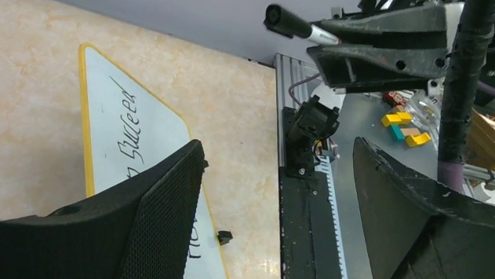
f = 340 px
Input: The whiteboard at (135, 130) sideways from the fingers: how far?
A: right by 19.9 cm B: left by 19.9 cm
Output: B
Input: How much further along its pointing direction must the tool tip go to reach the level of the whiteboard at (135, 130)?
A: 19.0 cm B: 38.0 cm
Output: A
